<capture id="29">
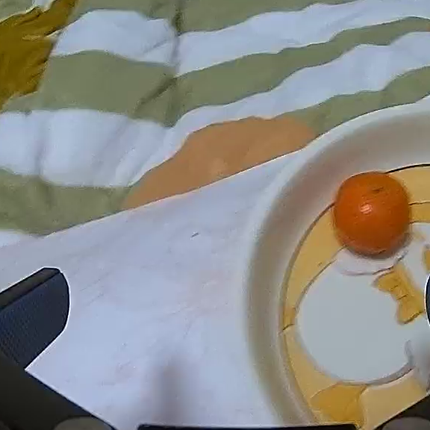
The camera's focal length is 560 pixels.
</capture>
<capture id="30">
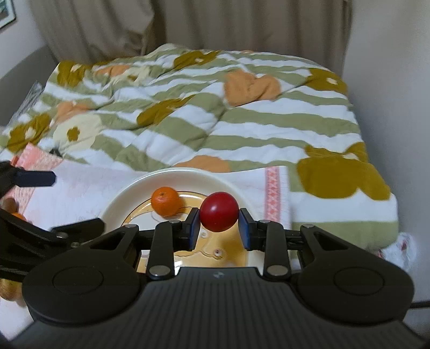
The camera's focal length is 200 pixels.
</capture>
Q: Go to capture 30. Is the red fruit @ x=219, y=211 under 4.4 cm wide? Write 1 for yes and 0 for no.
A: 1
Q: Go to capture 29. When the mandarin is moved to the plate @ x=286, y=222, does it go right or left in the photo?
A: left
